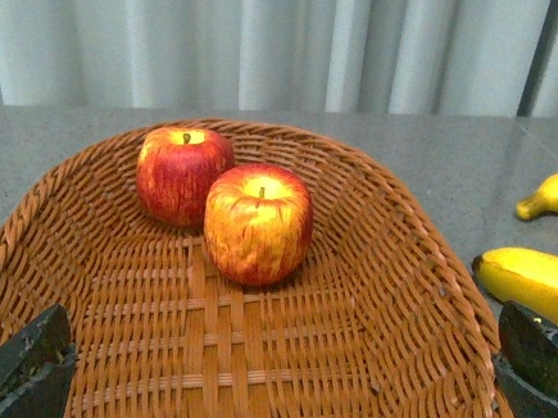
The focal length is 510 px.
As the picture shows it, must the brown wicker basket at (336, 384) be moved right or left so that it lines up with the unmoving gripper? Left.
In this photo, which way must the red apple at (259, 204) travel vertically to reach the brown wicker basket at (336, 384): up or down? Down.
